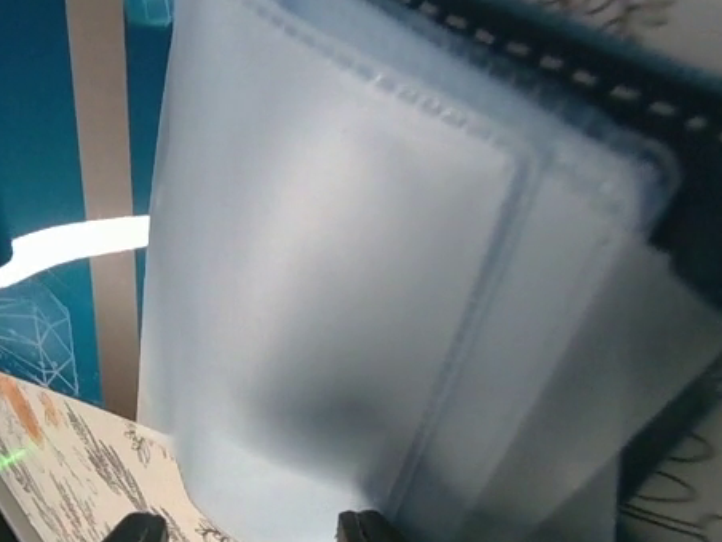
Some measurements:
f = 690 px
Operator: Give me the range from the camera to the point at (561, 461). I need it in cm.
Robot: 7.2
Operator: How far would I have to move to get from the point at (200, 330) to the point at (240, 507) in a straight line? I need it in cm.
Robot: 3.4
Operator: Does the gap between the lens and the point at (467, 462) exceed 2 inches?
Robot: yep
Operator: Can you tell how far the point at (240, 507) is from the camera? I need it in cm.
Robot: 11.2
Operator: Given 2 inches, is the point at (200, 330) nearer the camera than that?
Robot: nope
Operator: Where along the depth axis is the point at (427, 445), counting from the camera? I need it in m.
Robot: 0.082
